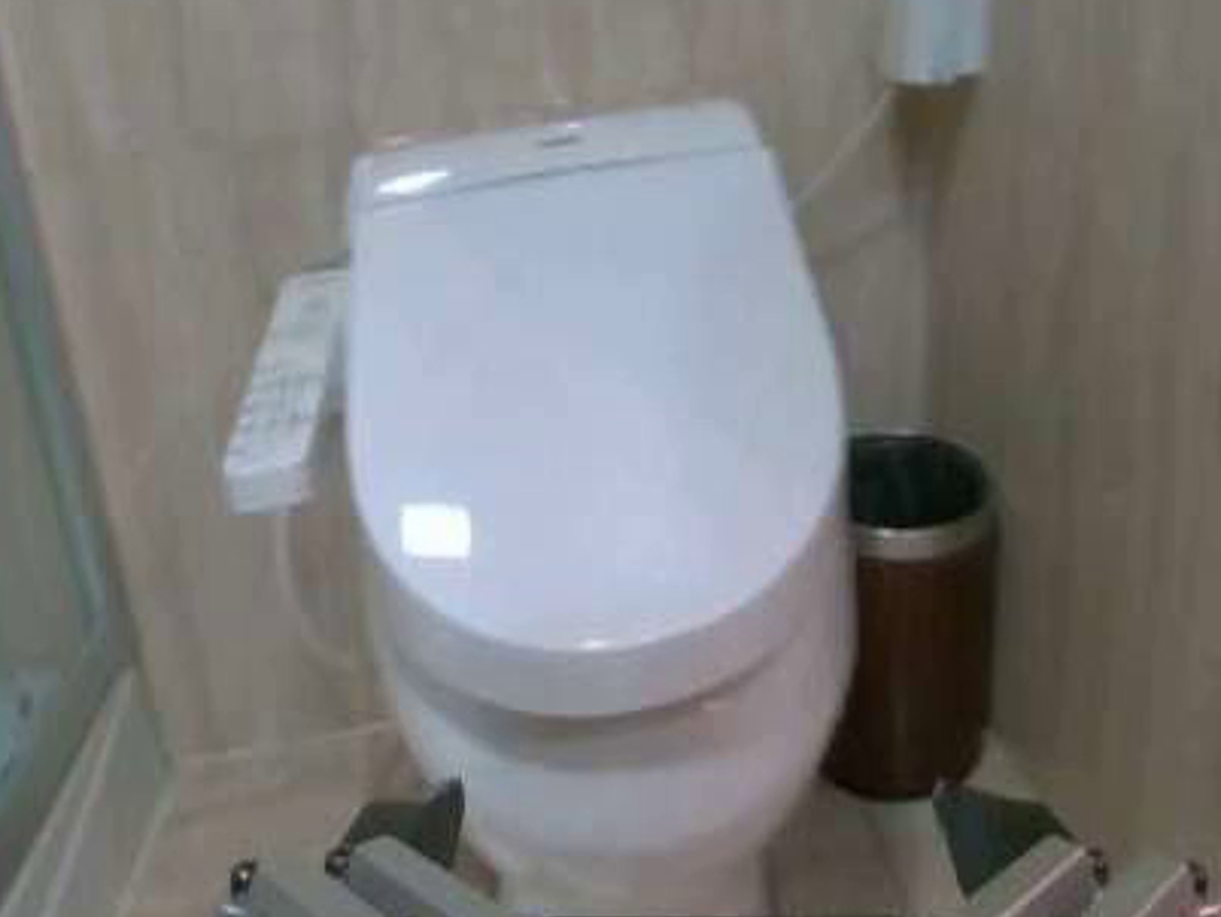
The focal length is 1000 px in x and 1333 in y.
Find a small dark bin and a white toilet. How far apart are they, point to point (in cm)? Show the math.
Small dark bin: at (921, 490), depth ≈ 126.7 cm
White toilet: at (596, 405), depth ≈ 73.2 cm
Gap across the image ≈ 38.7 cm
Depth gap = 126.7 - 73.2 = 53.5 cm
Total distance = √(gap across the image² + depth gap²) = √(38.7² + 53.5²) = 66.0 cm
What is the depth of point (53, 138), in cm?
112.1
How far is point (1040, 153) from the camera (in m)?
1.047
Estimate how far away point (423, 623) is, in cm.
65.1
